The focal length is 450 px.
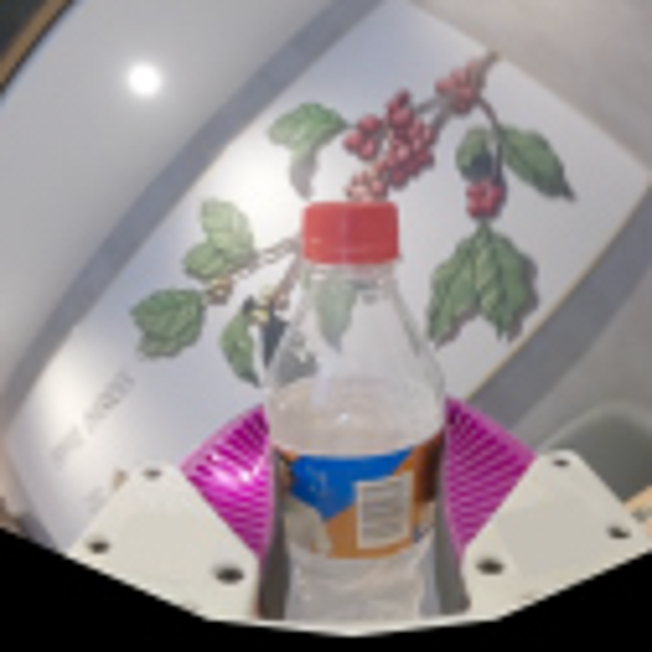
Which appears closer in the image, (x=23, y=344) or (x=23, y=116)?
(x=23, y=116)

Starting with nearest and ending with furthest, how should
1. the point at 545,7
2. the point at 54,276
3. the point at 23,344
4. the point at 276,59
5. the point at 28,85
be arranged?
the point at 28,85 → the point at 545,7 → the point at 276,59 → the point at 54,276 → the point at 23,344

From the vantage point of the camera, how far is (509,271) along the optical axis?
1.256 meters

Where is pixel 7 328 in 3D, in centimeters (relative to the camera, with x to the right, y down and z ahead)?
(-155.6, 11.2, 181.6)

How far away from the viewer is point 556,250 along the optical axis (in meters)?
1.210

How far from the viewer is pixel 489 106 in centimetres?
129.9

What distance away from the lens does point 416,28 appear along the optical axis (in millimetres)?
1407

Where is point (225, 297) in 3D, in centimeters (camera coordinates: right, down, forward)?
(-35.4, -9.1, 156.7)

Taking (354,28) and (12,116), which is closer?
(12,116)

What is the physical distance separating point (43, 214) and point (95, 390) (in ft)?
2.496

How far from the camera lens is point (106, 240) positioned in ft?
5.994

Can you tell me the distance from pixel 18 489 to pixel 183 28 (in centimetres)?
248.4

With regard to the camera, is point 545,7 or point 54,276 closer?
point 545,7

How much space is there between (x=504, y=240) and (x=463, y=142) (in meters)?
0.355

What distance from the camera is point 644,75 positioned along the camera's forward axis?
44.53 inches

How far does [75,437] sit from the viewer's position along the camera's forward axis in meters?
1.792

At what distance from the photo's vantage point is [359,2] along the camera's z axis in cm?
153.7

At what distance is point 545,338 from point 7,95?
1.919 metres

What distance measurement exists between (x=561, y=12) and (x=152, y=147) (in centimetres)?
175.0

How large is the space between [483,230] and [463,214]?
0.268 ft

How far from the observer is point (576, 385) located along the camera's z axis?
3.943 feet

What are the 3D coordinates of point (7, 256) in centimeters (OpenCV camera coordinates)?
(-136.5, -20.9, 156.4)

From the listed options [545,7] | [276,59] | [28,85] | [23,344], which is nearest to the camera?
[28,85]
